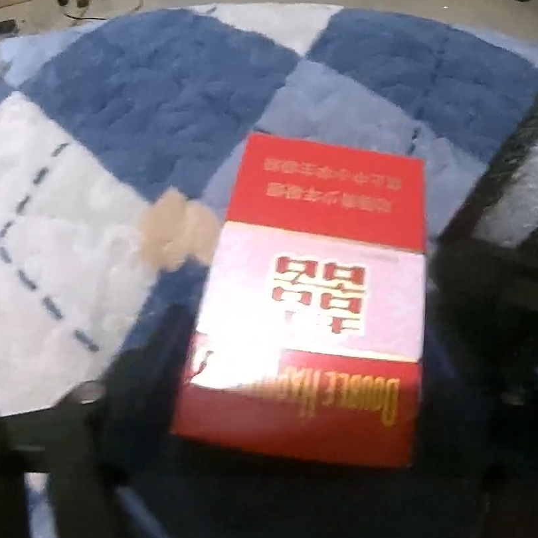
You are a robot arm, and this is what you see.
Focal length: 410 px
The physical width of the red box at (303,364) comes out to 5.4 centimeters.
